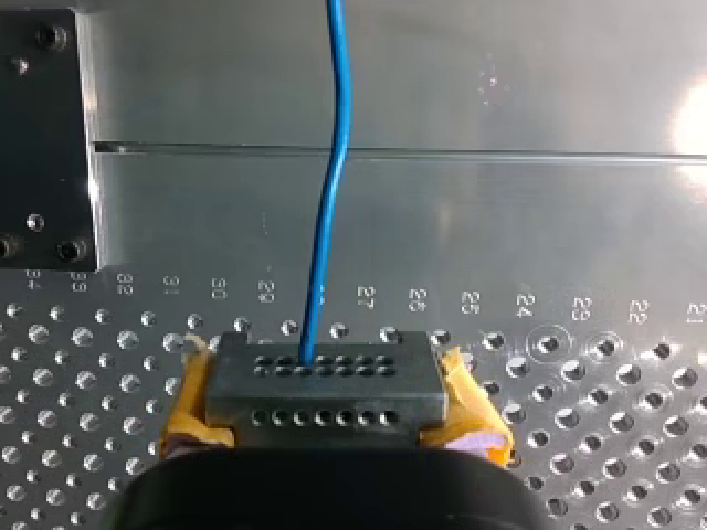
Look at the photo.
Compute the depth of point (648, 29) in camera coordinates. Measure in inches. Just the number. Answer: 9.0
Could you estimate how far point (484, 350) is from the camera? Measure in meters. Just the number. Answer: 0.261
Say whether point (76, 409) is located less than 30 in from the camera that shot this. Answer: Yes
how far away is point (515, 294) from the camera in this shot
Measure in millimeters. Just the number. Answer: 255
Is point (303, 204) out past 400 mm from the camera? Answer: No
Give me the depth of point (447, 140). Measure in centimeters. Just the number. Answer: 24.3
